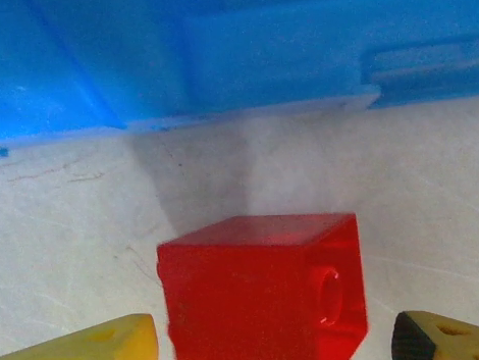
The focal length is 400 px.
Robot hand: nearer to the red lego or to the blue bin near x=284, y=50?
the red lego
